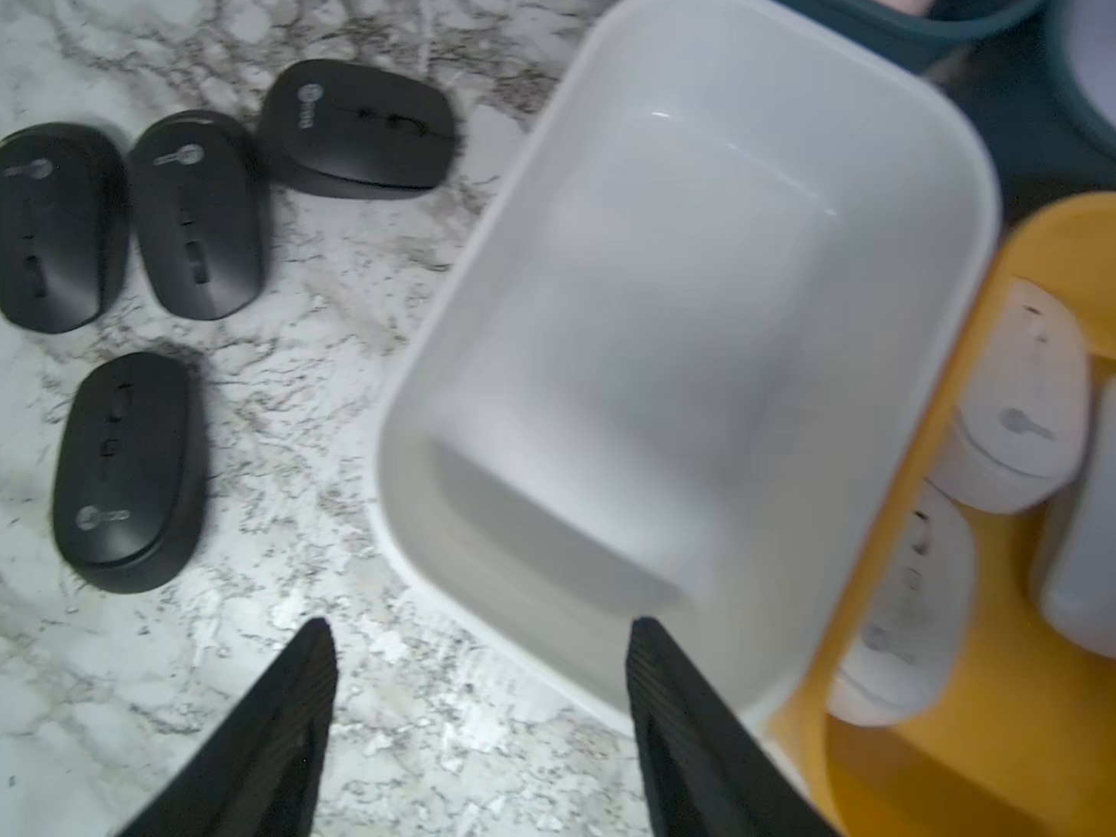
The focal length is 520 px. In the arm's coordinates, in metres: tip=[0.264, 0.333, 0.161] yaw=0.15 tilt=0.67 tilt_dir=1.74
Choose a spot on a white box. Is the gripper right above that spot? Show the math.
White box: pixel (685, 329)
Where the gripper would land: (494, 552)
Gap right in the picture ≈ 0.094 m
Gap up in the picture ≈ 0.098 m
Picture right, in the arm's axes = (cos(yaw), sin(yaw)) = (cos(0.15), sin(0.15)) = (0.989, 0.149)
Picture up, in the arm's axes = (-sin(yaw), cos(yaw)) = (-0.149, 0.989)
Move = gap right × picture right + gap up × picture up = 0.094 × (0.989, 0.149) + 0.098 × (-0.149, 0.989) = (0.078, 0.111) m
Goal = tip + move = (0.264, 0.333) + (0.078, 0.111) = (0.342, 0.444) m
Length of the move = √(0.078² + 0.111²) = 0.136 m
Lined up (within 0.02 m)? 0.136 ≥ 0.02, so no
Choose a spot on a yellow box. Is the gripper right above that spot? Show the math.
Yellow box: pixel (1084, 754)
Where the gripper would land: (494, 552)
Gap right in the picture ≈ 0.251 m
Gap up in the picture ≈ -0.074 m
Picture right, in the arm's axes = (cos(yaw), sin(yaw)) = (cos(0.15), sin(0.15)) = (0.989, 0.149)
Picture up, in the arm's axes = (-sin(yaw), cos(yaw)) = (-0.149, 0.989)
Move = gap right × picture right + gap up × picture up = 0.251 × (0.989, 0.149) + (-0.074) × (-0.149, 0.989) = (0.259, -0.036) m
Goal = tip + move = (0.264, 0.333) + (0.259, -0.036) = (0.523, 0.297) m
Length of the move = √(0.259² + (-0.036)²) = 0.261 m
Lined up (within 0.02 m)? 0.261 ≥ 0.02, so no
